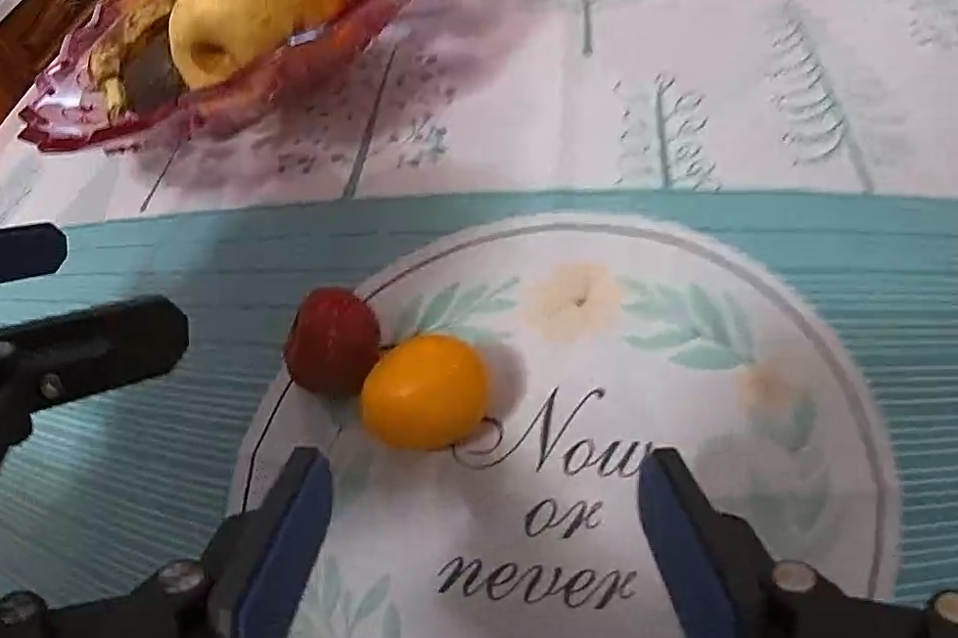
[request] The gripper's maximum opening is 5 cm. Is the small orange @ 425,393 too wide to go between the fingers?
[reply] no
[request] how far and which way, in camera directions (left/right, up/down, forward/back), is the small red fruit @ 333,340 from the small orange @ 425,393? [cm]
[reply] 2.9 cm left, 1.3 cm up and 1.4 cm forward
